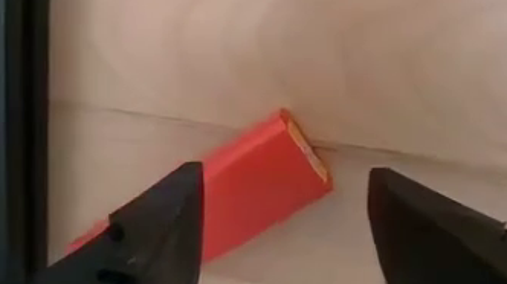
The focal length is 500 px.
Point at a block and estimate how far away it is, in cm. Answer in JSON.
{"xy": [219, 193], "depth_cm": 12.9}
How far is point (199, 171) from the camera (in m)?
0.10
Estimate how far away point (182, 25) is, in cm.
13.1
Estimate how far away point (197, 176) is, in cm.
10.1
